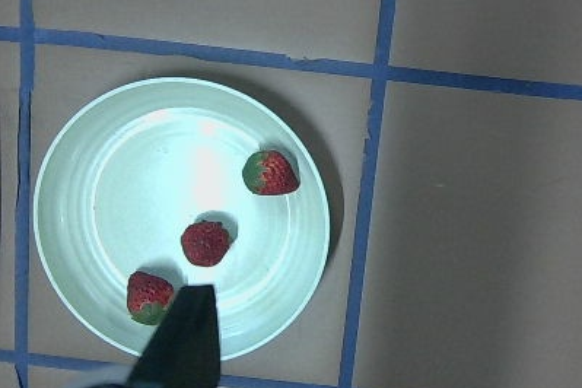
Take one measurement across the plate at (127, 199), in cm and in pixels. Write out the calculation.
True span ≈ 19.8 cm
Opposite edges: (34, 206), (330, 228)
Apparent span = √((330 - 34)² + (228 - 206)²) = 297 px
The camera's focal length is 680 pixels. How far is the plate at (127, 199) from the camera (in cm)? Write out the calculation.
Depth = focal length · true span / apparent span = 680 · 19.8 / 297 = 45.3 cm
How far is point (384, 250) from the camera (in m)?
0.478
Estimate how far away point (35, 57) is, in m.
0.458
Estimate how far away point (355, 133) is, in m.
0.463
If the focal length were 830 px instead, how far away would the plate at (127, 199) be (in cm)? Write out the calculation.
Depth = focal length · true span / apparent span = 830 · 19.8 / 297 = 55.3 cm
